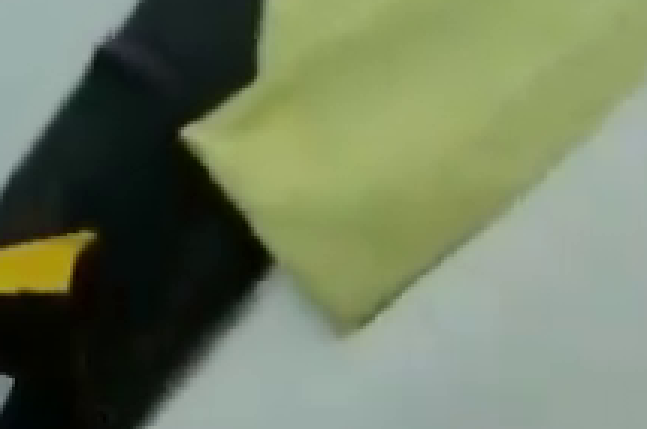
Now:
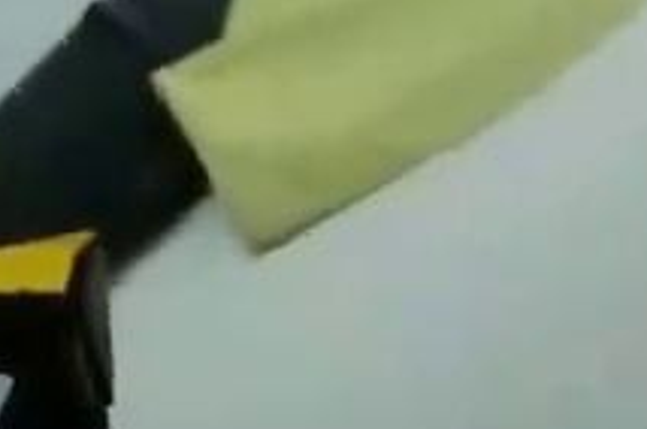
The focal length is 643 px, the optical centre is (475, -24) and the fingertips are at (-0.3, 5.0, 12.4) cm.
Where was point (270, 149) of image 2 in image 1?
[332, 202]
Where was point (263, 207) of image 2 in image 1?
[337, 275]
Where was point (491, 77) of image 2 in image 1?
[574, 86]
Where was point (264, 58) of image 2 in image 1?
[307, 91]
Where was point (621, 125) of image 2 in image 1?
out of view
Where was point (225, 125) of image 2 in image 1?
[275, 180]
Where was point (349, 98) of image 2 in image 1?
[417, 130]
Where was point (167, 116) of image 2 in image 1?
[207, 180]
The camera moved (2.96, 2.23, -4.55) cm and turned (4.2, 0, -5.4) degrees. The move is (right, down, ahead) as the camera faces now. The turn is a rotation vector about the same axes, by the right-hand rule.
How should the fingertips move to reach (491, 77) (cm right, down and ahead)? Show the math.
Match in image 1: (574, 86)
Lens distortion: small
With the camera's turn undone = (574, 86) rotated by (-4.2, 0, 5.4) degrees = (562, 144)
Disparity in x = 562 - 491 = 71 px
Pixels from centre = 562 - 475 = 87 px
Depth = (focal length × move right - pixels from centre × move ahead) / disparity = (643 × 2.96 - 87 × (-4.55)) / 71 = (1903.28 - (-395.85)) / 71 = 2299.13 / 71 = 32.4 cm
Right of the camera = (x - centre x) × depth / focal length = (491 - 475) × 32.4 / 643 = 0.8 cm
Down from the camera = (y - centre y) × depth / focal length = (77 - (-24)) × 32.4 / 643 = 5.1 cm
From the fingertips = (right, down, depth) - fingertips = (0.8, 5.1, 32.4) - (-0.3, 5.0, 12.4) = (1.1, 0.1, 20.0) cm
Between the fingers? no
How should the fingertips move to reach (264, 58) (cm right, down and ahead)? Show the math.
Match in image 1: (307, 91)
Lens distortion: small
With the camera's turn undone = (307, 91) rotated by (-4.2, 0, 5.4) degrees = (292, 124)
Disparity in y = 124 - 58 = 66 px
Pixels from centre = 124 - (-24) = 148 px
Depth = (focal length × move down - pixels from centre × move ahead) / disparity = (643 × 2.23 - 148 × (-4.55)) / 66 = (1433.89 - (-673.4)) / 66 = 2107.29 / 66 = 31.9 cm
Right of the camera ≈ -10.9 cm
Down from the camera ≈ 4.3 cm
From the fingertips = (right, down, depth) - fingertips = (-10.9, 4.3, 31.9) - (-0.3, 5.0, 12.4) = (-10.6, -0.7, 19.5) cm
Between the fingers? no
